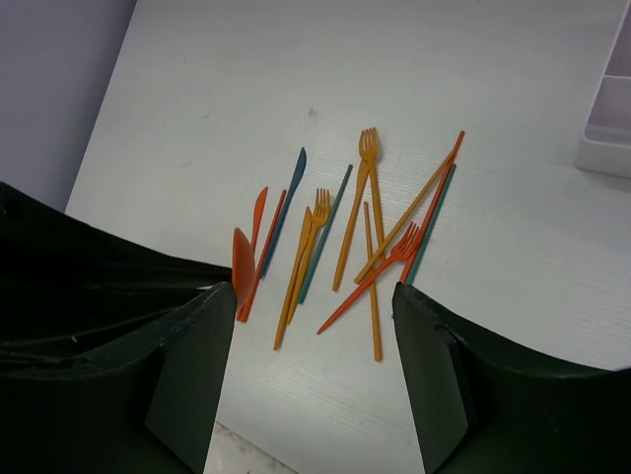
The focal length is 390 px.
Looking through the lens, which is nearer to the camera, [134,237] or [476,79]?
[476,79]

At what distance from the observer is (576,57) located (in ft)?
1.331

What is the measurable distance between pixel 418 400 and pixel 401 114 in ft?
1.392

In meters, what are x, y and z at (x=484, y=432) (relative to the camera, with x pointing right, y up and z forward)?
(0.031, -0.035, 0.068)

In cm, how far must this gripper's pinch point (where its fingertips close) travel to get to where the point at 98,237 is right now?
10.2

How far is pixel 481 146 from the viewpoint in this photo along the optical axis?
0.432m

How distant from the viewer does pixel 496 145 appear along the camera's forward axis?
42.5 centimetres

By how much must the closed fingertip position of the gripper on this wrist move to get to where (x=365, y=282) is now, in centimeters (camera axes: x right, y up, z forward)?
(6.2, -3.5, 30.6)

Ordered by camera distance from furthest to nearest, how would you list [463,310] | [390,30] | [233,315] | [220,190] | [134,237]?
[134,237] > [220,190] > [390,30] > [463,310] > [233,315]

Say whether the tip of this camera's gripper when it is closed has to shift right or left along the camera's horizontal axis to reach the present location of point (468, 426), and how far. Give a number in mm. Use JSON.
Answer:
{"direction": "right", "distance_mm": 30}

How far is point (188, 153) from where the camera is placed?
0.627 meters

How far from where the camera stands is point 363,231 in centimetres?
47.4

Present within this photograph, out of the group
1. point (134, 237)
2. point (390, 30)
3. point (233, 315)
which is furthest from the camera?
point (134, 237)

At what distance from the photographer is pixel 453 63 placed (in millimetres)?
463

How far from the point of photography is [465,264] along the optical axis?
1.367 feet

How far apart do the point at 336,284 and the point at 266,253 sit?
0.110 metres

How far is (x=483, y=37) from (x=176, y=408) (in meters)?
0.511

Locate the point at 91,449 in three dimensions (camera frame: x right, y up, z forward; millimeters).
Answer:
(-35, -34, 60)

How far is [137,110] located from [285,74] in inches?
12.19

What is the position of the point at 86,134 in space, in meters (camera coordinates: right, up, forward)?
(-0.459, 0.204, 0.783)

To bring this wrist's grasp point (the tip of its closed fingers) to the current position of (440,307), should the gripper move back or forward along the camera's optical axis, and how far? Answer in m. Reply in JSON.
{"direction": "back", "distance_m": 0.040}

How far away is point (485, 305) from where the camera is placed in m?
0.401

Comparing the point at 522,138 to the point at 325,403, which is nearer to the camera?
the point at 522,138

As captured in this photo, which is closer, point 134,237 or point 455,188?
point 455,188

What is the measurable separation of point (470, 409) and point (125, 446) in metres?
0.064

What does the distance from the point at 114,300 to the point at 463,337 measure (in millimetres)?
148

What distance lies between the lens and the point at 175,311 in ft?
0.358
